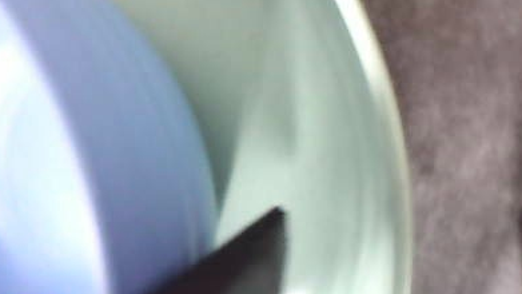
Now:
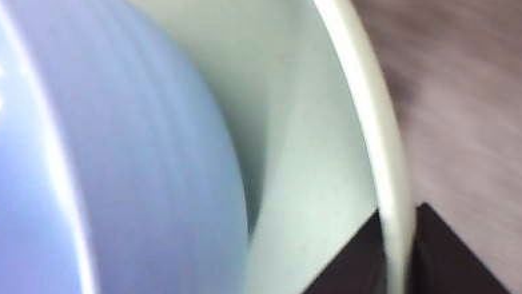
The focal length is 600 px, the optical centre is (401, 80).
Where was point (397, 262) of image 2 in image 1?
moved
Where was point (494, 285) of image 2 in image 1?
on the gripper
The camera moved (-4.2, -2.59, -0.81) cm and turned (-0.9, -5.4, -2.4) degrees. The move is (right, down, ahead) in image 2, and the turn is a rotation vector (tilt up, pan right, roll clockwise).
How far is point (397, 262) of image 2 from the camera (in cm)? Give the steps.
In image 1: it moved, so can't triangulate
Depth by eye ~ 9.8 cm
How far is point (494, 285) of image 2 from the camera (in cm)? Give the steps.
In image 1: it moves with the camera, so can't triangulate
Depth by eye ~ 8.9 cm
